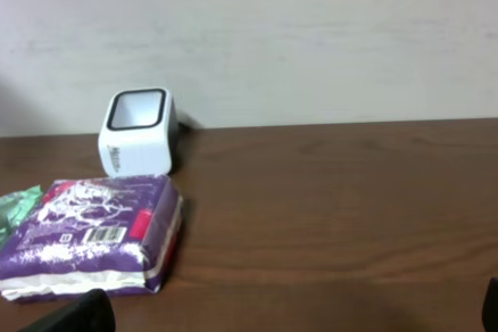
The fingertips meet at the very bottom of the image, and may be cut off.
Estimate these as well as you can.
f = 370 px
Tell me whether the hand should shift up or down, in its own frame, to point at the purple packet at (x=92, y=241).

Down

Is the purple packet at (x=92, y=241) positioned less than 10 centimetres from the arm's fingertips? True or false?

False

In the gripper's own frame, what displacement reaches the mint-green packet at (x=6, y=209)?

Left by 28.7 centimetres; down by 10.5 centimetres; forward by 25.0 centimetres

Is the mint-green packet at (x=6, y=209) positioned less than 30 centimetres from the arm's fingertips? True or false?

False

